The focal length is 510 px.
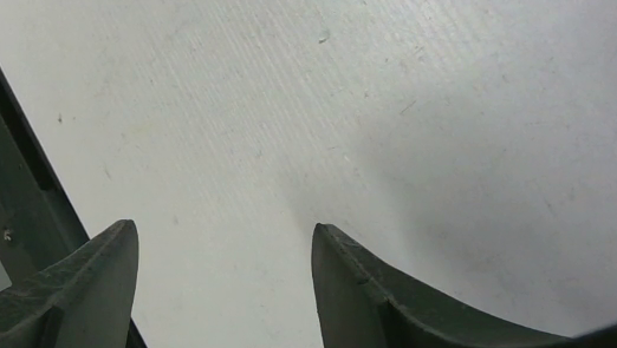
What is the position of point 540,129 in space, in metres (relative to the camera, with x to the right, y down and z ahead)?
(0.066, -0.013, 0.159)

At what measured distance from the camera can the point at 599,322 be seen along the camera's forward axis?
6.61 inches

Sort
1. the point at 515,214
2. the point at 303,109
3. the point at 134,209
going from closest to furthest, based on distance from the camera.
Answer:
the point at 515,214, the point at 303,109, the point at 134,209

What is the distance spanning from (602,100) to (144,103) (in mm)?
190

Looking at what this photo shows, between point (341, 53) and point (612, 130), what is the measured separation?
8.4 centimetres

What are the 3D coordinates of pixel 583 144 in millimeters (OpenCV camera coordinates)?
(76, -8, 155)

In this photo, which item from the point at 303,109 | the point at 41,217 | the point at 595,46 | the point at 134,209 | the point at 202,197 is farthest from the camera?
the point at 41,217

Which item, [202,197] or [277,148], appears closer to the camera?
[277,148]

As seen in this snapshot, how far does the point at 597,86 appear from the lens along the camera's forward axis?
148 mm

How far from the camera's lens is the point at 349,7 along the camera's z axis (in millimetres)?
178

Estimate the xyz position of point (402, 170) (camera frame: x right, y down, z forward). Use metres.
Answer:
(0.032, -0.001, 0.187)

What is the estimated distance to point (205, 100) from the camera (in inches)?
8.95

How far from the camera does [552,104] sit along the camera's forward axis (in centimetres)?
15.5

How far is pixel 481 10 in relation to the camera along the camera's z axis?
0.516 feet

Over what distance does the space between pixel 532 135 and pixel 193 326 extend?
20.8cm

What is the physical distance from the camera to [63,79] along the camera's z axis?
283mm

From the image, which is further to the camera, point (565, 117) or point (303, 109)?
point (303, 109)

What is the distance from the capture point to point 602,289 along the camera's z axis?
0.164m

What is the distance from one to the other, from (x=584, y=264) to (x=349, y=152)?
8.2 centimetres

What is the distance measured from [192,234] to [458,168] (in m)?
0.143

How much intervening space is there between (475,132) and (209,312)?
0.569 ft

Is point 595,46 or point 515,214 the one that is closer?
point 595,46

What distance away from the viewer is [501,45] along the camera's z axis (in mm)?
157
